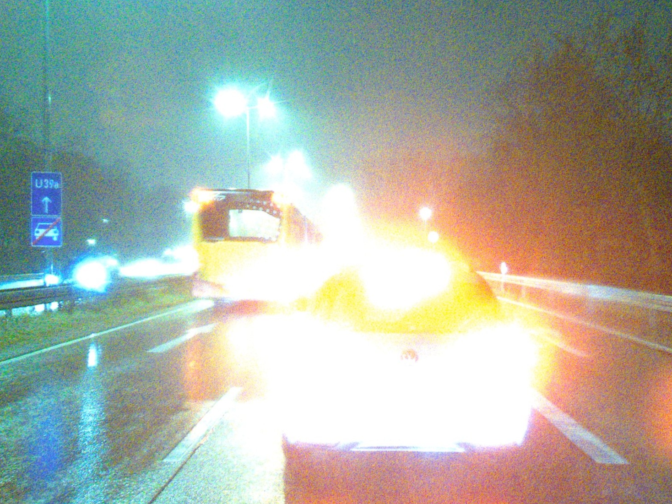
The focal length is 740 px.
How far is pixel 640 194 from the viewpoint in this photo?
2625 centimetres

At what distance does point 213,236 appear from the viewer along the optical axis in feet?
61.7

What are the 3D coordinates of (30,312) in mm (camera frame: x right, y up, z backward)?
(-6293, -1189, -15675)

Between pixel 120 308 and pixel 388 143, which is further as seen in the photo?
pixel 120 308

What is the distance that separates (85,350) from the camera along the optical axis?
11.8 metres

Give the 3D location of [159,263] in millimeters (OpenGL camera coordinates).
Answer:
(-16042, -1055, -68393)

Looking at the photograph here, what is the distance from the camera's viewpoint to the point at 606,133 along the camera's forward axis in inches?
977

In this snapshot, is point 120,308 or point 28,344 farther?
point 120,308

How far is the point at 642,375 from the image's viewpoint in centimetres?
962

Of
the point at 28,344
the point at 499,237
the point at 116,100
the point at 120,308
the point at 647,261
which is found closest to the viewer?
the point at 28,344

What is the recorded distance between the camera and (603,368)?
10.1 m

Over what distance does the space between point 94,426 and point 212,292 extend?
39.3 ft

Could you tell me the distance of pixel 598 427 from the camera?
21.8 ft

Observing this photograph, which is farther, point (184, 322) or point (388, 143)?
point (184, 322)

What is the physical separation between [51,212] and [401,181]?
1322 cm

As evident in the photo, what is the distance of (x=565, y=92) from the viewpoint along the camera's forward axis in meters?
25.8

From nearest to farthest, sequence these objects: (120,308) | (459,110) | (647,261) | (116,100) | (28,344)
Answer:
(459,110)
(28,344)
(116,100)
(120,308)
(647,261)

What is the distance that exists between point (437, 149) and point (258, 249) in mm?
14310

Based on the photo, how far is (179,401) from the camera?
7.85m

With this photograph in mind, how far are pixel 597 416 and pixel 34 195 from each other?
12997mm

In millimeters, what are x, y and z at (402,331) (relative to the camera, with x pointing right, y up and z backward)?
(422, -478, -4676)

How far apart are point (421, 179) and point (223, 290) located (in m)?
14.4

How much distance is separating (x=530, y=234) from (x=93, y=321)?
36.4 m
